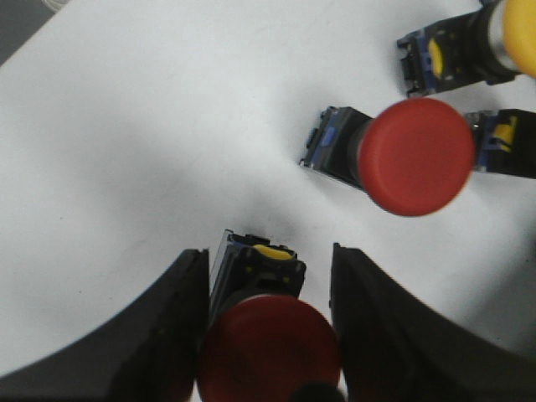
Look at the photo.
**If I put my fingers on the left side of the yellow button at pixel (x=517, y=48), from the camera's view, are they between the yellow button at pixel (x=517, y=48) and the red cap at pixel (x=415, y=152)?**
yes

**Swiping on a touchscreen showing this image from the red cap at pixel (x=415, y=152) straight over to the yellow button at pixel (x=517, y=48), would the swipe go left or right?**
right

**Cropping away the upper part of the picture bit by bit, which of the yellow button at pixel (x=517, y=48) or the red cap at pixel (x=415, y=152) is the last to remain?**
the red cap

